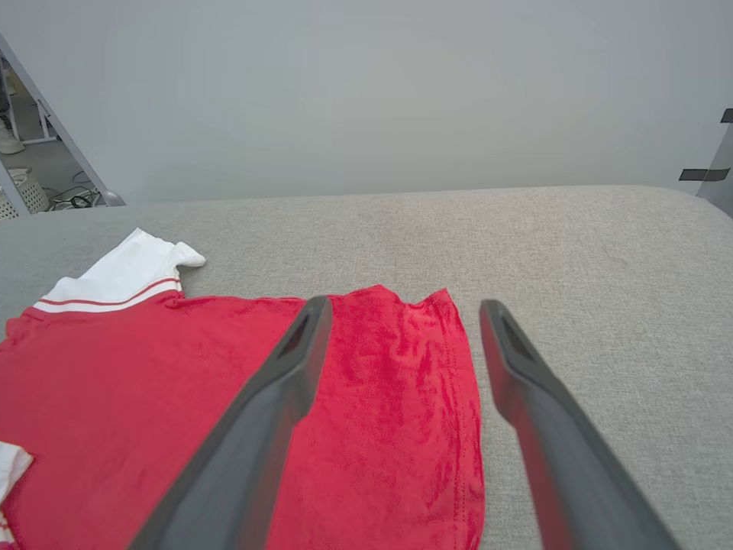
Prompt: How do the point at (395, 336) and the point at (250, 131) compare, which is closer to the camera?
[A] the point at (250, 131)
[B] the point at (395, 336)
Response: B

Prompt: How do the point at (1, 510) and the point at (492, 24) compare, which is closer to the camera?
[A] the point at (492, 24)
[B] the point at (1, 510)
Response: B

Prompt: How do the point at (586, 114) and the point at (636, 370) compare, which is closer to the camera?
[A] the point at (636, 370)
[B] the point at (586, 114)
Response: A

Prompt: Along the viewing direction, how far away is the point at (411, 371)?
[A] 12.9 centimetres
[B] 6.3 centimetres
[C] 53.1 centimetres
[D] 26.1 centimetres
Response: D

